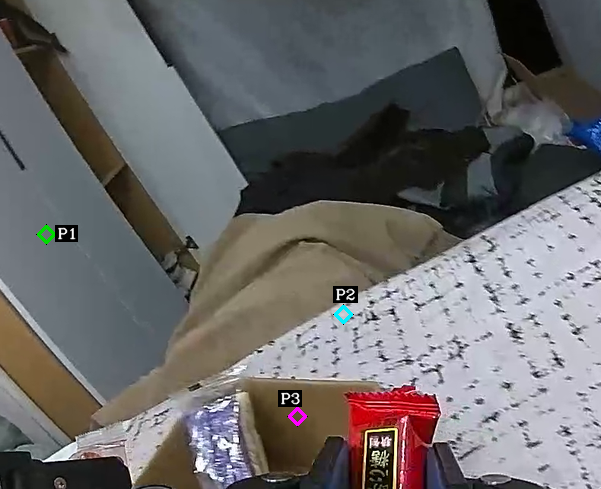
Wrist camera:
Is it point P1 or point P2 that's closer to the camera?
point P2

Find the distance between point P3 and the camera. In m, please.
about 0.379 meters

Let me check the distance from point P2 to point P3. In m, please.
about 0.211 meters

